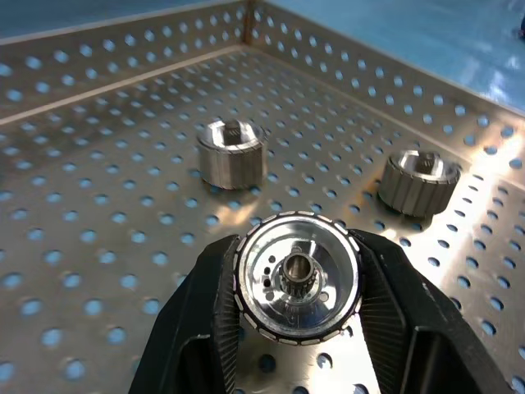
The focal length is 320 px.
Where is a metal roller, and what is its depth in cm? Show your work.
Position in the image: (420, 180)
Opposite edges: (408, 214), (429, 151)
Size in the image = sqrt((429 - 408)^2 + (214 - 151)^2) = 66 px
Real size ≈ 3.6 cm
Depth = focal length * real size / size in the image = 320 * 3.6 / 66 = 17.5 cm
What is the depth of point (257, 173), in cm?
17.6
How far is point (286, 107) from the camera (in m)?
0.238
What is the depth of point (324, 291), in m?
0.091
